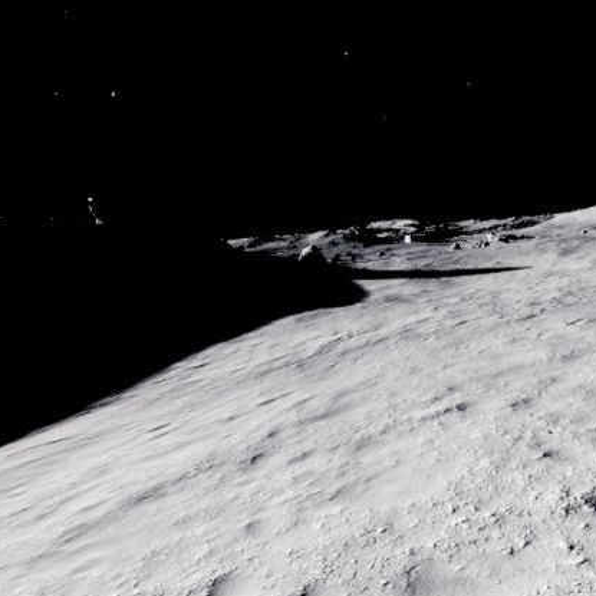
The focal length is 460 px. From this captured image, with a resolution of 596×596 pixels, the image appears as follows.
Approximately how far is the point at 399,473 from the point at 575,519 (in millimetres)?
2530

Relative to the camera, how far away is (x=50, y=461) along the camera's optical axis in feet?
41.8

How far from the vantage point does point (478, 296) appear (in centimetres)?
2914

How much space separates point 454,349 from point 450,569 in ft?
34.8

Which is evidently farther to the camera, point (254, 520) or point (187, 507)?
point (187, 507)

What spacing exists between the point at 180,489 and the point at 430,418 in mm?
4929

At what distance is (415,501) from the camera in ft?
19.0

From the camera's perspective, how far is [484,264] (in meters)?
48.2

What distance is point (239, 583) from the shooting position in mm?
4918

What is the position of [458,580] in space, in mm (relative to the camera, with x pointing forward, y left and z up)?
(4127, -1465, -2602)

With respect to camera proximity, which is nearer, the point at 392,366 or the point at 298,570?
the point at 298,570

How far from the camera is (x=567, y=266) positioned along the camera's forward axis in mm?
37061

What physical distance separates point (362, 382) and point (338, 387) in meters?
0.74

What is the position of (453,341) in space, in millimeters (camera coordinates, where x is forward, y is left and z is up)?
(15701, -5232, -1533)

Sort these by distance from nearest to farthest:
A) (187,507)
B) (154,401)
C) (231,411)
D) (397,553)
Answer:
(397,553), (187,507), (231,411), (154,401)

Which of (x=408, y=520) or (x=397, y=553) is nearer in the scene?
(x=397, y=553)

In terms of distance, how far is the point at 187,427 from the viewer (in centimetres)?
1301

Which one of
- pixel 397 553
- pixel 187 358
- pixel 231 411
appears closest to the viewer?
pixel 397 553

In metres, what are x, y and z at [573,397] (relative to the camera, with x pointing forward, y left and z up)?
(8.19, -4.84, -1.78)

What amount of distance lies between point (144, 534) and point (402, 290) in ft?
125

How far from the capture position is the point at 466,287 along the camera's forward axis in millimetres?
37591

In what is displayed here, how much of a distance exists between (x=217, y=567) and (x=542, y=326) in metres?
13.1

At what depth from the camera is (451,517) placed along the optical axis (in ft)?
17.1
